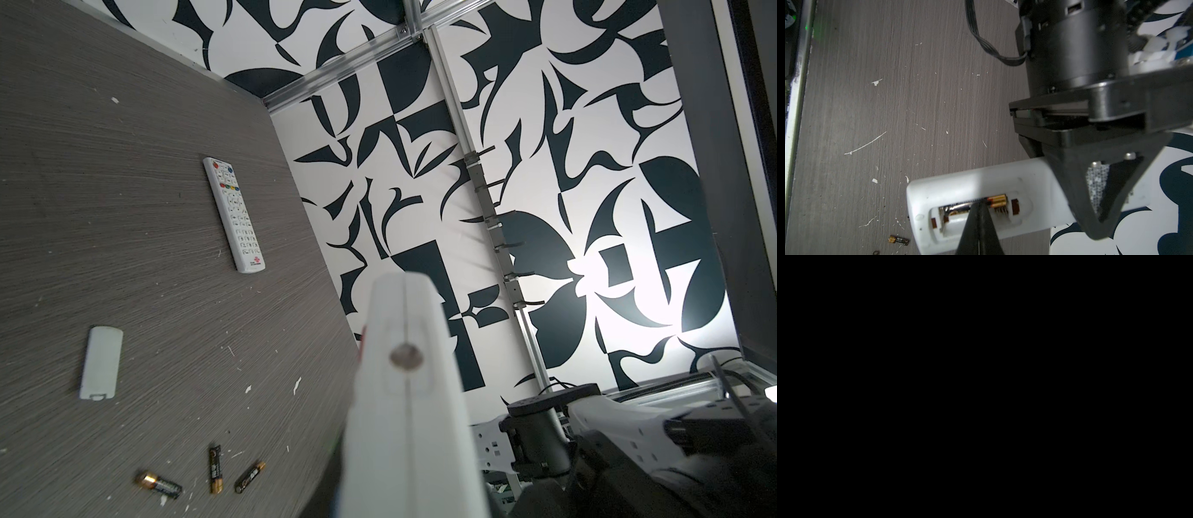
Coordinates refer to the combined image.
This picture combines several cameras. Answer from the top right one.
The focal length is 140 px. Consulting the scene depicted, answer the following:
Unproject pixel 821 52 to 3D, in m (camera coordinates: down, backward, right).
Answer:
(-0.132, -0.262, -0.292)

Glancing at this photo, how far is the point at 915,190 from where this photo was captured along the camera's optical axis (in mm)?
94

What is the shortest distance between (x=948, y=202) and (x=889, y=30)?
37.1 centimetres

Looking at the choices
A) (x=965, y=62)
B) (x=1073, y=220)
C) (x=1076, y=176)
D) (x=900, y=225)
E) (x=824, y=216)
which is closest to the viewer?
(x=1076, y=176)

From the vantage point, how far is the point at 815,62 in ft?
0.846

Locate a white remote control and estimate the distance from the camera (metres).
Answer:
(961,185), 0.096 metres

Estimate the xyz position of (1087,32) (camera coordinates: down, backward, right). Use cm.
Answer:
(-4.7, -7.4, 5.5)

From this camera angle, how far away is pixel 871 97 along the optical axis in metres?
0.297

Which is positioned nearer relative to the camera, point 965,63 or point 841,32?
point 841,32

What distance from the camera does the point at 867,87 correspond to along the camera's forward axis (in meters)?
0.293

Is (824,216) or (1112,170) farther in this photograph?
(824,216)

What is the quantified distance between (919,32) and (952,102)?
0.169 metres

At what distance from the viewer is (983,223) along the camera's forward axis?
7.3 centimetres

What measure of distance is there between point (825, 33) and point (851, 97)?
4.45 inches

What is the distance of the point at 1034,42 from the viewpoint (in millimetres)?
91

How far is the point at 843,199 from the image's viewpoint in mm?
277

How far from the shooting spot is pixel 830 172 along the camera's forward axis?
26.8 centimetres

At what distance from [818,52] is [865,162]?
0.680 feet
